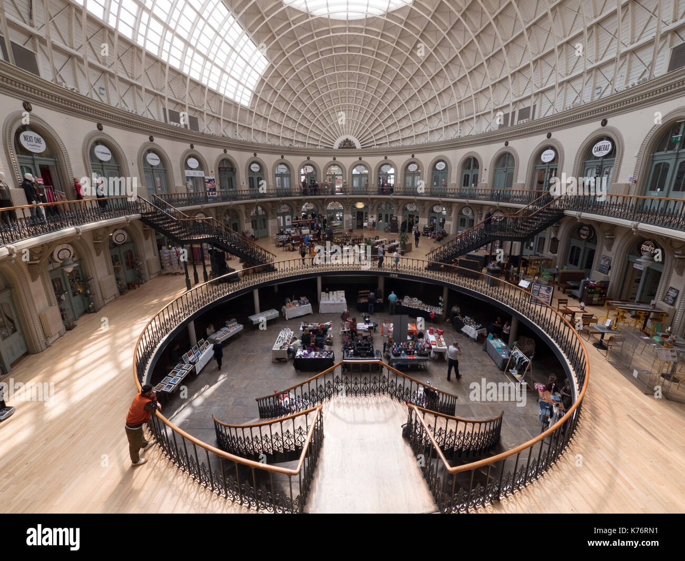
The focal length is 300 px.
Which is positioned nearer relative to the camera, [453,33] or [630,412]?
[630,412]

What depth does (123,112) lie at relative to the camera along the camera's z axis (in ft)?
51.8

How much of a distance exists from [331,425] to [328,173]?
1210 inches

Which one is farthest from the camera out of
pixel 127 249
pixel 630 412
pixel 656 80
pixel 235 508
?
pixel 127 249

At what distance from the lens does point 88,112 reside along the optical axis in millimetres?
13969

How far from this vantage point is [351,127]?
35781 millimetres

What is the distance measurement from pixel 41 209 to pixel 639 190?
23.0m

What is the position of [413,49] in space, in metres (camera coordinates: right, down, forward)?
(5.69, -18.52, 24.33)

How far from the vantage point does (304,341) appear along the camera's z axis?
14422mm

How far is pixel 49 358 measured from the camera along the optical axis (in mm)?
9789

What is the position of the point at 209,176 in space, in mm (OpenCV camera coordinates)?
(-10198, -8029, 23328)

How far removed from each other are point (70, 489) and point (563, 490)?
836 centimetres

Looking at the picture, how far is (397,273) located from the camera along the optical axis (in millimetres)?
18609

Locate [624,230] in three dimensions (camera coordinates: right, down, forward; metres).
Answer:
(12.62, -2.21, 13.55)

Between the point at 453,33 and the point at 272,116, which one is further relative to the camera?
the point at 272,116

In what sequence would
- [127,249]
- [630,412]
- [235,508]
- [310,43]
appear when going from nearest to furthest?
1. [235,508]
2. [630,412]
3. [127,249]
4. [310,43]

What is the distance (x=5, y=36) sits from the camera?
1053 cm

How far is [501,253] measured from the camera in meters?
18.5

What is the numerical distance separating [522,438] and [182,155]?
24.3m

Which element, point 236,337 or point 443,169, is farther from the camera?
point 443,169

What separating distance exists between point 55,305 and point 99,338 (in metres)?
2.14

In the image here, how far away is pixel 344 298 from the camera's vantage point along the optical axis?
19578mm

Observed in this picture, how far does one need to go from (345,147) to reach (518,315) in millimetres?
30211
